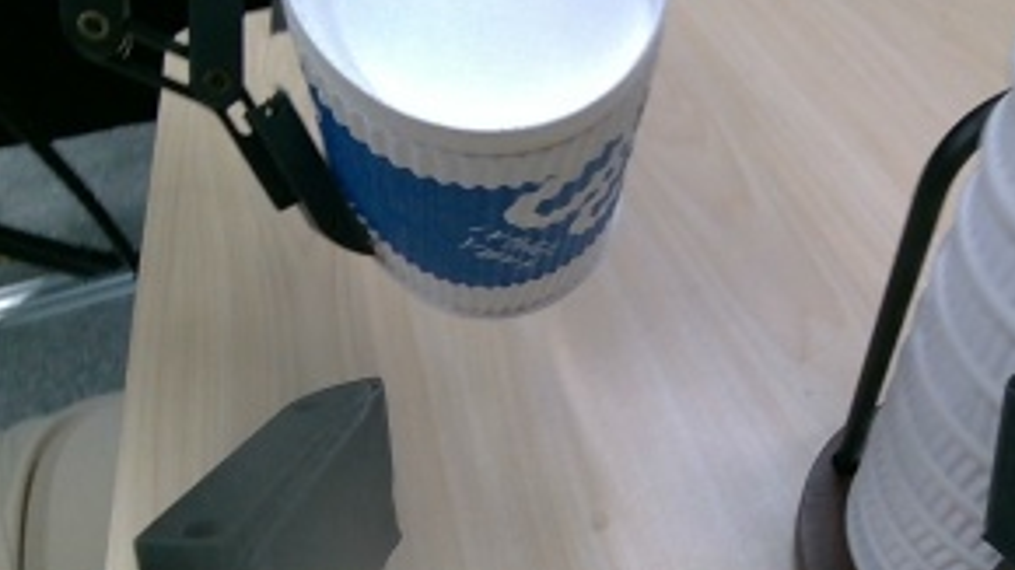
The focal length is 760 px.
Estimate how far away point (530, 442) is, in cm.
25.5
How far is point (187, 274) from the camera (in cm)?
32.2
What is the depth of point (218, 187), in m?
0.360
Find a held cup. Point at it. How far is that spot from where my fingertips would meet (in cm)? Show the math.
Where the fingertips would meet: at (681, 414), depth ≈ 11.2 cm
Held cup: at (481, 131), depth ≈ 11.8 cm
Ahead = object depth - fingertip depth = 11.8 - 11.2 = 0.6 cm
Right of the fingertips ≈ -3.1 cm
Down from the fingertips ≈ -4.4 cm
Total distance = √(ahead² + right² + down²) = √(0.6² + (-3.1)² + (-4.4)²) = 5.4 cm
